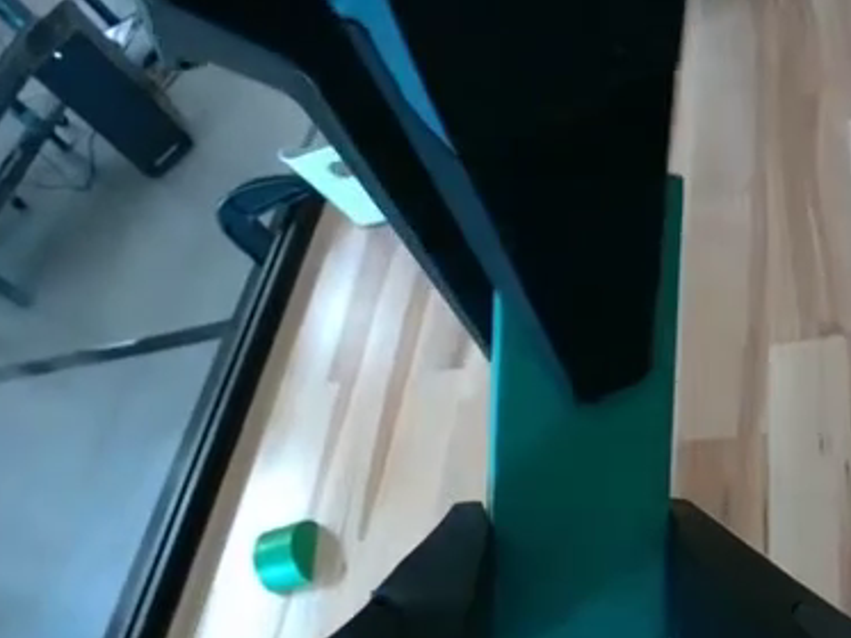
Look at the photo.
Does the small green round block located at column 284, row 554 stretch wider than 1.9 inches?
Nope.
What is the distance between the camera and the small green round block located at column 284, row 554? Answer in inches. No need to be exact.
Approx. 17 inches.
